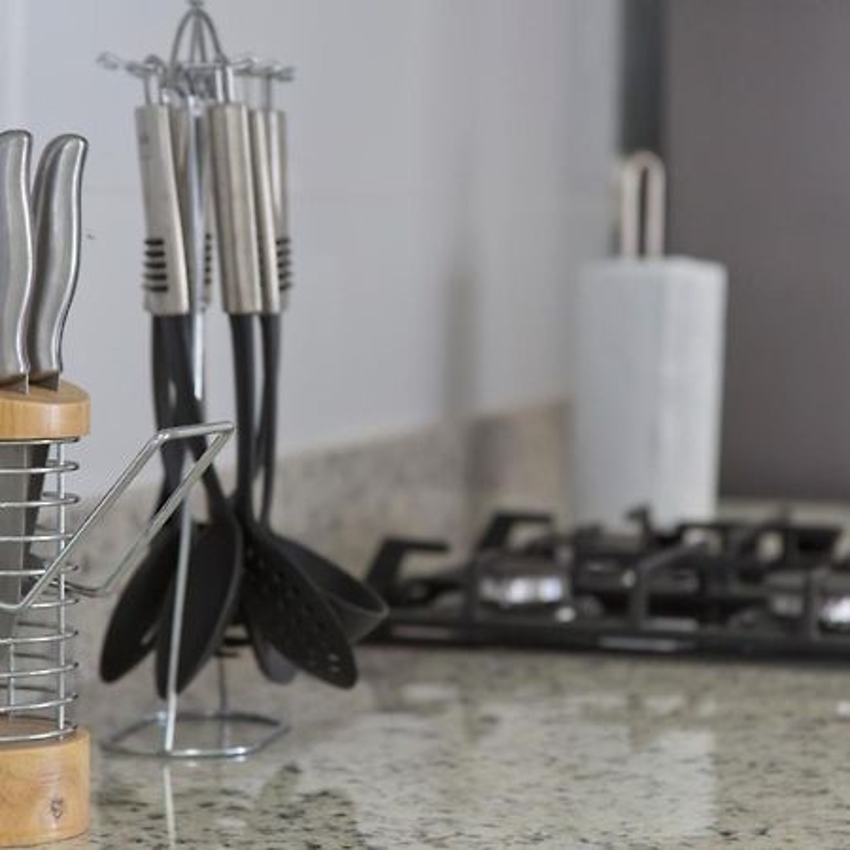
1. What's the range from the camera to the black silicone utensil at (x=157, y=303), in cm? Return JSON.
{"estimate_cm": 183}
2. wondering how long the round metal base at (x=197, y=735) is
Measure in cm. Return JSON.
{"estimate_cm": 11}
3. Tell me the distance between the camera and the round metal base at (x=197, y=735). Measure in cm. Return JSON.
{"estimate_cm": 192}
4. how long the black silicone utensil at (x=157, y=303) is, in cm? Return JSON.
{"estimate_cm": 31}
